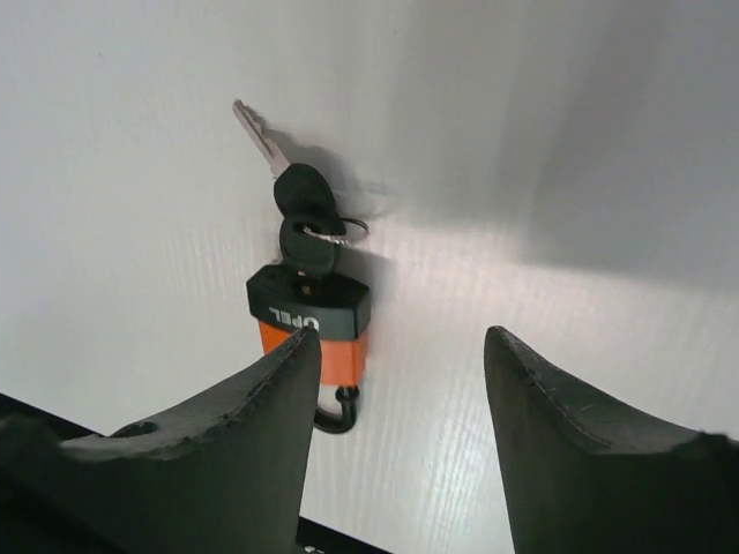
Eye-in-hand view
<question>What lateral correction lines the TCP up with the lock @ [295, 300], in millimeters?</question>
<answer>38mm left, roughly.</answer>
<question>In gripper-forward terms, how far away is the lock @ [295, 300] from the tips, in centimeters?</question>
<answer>Looks like 2.7cm.</answer>
